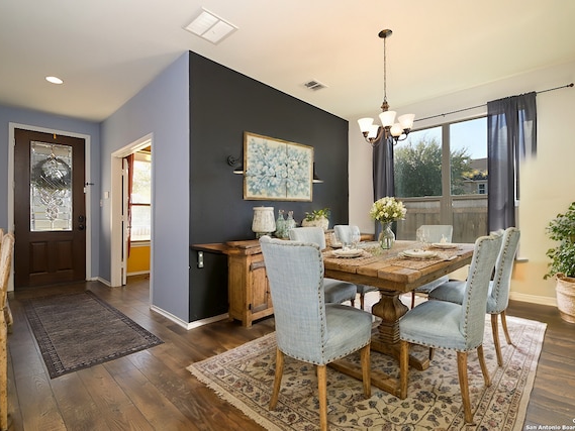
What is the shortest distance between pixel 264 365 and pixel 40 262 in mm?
4638

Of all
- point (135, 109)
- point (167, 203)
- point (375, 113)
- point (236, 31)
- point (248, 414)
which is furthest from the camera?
point (375, 113)

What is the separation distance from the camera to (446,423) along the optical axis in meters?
1.56

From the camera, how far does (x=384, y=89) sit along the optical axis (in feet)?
12.6

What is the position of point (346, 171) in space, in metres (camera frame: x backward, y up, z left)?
(-5.26, 0.80, -1.06)

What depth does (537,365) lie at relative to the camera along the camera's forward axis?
2108 millimetres

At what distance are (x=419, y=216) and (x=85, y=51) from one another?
4.69 metres

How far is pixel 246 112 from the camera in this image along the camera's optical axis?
3575 millimetres

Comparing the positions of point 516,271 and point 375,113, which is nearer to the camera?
point 516,271

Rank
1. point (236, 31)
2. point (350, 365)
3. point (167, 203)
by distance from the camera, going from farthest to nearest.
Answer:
point (167, 203) → point (236, 31) → point (350, 365)

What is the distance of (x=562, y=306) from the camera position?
2977mm

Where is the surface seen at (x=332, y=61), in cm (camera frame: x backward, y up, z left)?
(-325, 171, -51)

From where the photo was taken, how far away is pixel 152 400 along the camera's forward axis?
1.83 meters

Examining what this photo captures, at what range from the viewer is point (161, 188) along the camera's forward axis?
3.44 metres

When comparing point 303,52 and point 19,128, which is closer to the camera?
point 303,52

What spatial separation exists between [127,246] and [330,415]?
183 inches

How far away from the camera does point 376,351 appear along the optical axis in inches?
94.1

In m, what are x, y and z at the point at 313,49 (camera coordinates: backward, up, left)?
(-3.01, 1.70, -0.27)

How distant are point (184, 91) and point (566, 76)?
4.27m

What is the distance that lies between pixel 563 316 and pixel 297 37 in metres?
3.90

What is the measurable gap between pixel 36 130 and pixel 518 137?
22.8 feet

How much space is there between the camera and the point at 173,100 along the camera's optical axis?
327cm
